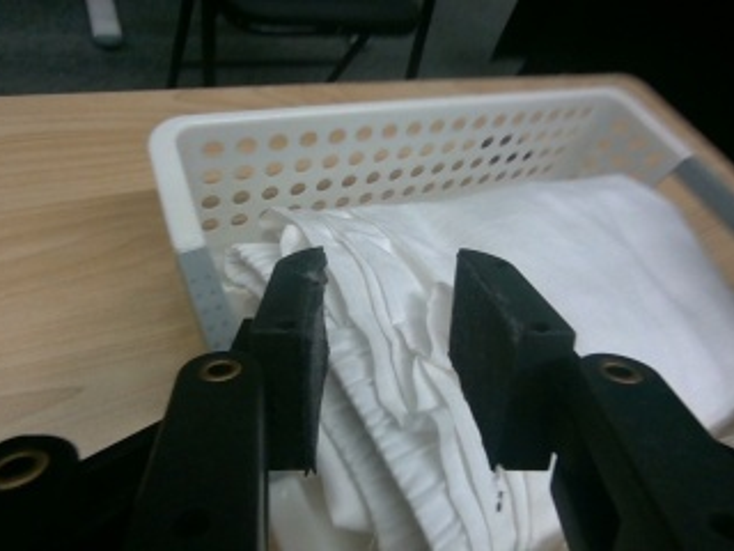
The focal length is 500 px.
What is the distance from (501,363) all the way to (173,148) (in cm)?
15.6

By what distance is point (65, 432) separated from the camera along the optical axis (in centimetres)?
19.2

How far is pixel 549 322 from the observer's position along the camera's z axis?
0.077 m

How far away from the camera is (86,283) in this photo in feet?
0.756

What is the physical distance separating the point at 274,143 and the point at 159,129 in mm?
52

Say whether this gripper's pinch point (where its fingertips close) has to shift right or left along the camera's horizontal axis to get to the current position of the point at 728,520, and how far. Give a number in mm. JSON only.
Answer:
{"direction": "right", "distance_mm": 30}

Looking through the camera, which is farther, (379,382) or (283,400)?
(379,382)

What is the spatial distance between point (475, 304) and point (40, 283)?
0.218m

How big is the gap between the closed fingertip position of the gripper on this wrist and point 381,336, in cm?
5.8

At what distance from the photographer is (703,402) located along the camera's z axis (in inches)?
9.11

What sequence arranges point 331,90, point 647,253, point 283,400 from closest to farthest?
point 283,400, point 647,253, point 331,90

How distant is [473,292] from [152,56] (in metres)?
1.463

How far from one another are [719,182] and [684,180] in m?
0.017

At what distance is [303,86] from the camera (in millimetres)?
369

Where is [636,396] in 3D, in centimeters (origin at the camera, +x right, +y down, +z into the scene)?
(3.5, 1.6, 6.5)

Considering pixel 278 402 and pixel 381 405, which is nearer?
pixel 278 402

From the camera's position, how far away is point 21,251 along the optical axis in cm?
23.1

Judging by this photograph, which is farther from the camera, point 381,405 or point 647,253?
point 647,253

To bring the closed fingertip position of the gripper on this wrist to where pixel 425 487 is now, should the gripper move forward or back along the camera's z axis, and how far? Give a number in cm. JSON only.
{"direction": "forward", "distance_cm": 2.4}

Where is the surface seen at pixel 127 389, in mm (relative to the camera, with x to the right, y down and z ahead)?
(-104, 49, 209)

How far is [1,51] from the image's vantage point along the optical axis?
115.3cm

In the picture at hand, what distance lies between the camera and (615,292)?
237 mm

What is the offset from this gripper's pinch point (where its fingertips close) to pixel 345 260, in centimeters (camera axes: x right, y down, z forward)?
(-1.3, -1.2, 7.3)

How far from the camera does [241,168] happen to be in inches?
8.87

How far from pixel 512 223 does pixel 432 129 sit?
0.068 m

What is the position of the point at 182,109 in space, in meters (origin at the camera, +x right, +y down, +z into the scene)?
(-0.121, -0.109, 0.319)

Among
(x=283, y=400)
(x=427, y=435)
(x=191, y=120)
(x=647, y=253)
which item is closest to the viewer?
(x=283, y=400)
